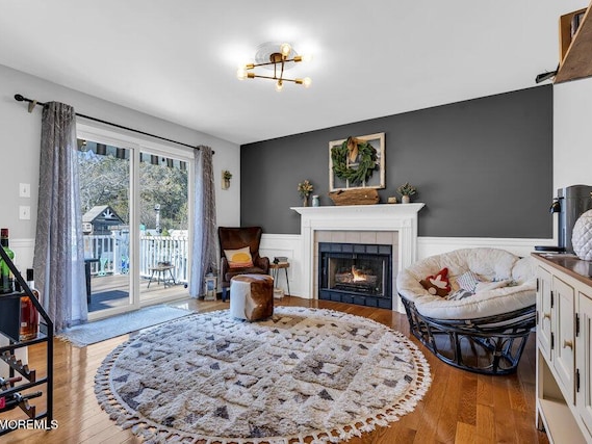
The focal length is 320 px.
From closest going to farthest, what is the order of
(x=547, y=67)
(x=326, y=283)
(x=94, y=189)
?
(x=547, y=67) < (x=94, y=189) < (x=326, y=283)

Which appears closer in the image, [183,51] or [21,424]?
[21,424]

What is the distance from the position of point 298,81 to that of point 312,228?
2430 mm

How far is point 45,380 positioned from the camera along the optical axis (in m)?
1.58

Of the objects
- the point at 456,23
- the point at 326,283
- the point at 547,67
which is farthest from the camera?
the point at 326,283

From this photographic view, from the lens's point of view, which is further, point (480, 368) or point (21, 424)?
point (480, 368)

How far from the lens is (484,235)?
144 inches

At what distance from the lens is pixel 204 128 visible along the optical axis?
4704 mm

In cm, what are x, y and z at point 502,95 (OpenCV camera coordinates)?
(228, -141, 356)

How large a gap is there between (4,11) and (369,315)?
13.8 ft

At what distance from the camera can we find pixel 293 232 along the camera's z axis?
5.05 m

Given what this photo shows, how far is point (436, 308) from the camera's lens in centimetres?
251

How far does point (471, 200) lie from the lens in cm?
373

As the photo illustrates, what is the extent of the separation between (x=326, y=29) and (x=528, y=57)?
1.82 m

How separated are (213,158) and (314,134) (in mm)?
1665

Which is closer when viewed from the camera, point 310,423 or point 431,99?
point 310,423

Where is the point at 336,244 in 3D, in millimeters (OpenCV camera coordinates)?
(585, 331, 4618)

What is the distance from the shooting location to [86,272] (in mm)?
3622

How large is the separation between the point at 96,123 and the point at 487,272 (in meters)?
4.55

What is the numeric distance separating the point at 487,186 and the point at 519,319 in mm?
1859

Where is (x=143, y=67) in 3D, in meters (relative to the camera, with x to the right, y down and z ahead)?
(-1.41, -1.43, 2.88)

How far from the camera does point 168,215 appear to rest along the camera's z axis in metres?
4.50

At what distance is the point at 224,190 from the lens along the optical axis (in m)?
5.28
